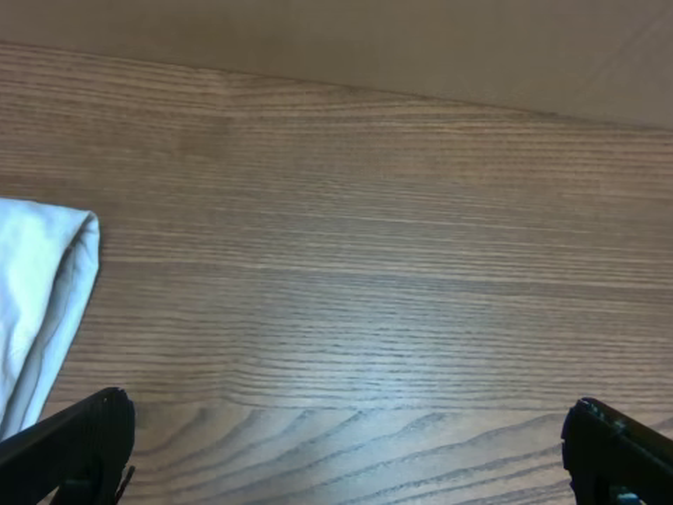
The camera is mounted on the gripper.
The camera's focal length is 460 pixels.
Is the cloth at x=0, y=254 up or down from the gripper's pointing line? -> down
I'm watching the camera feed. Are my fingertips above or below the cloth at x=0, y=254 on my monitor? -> below
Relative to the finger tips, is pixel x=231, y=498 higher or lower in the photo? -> lower
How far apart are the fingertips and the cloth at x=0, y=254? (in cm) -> 22.8
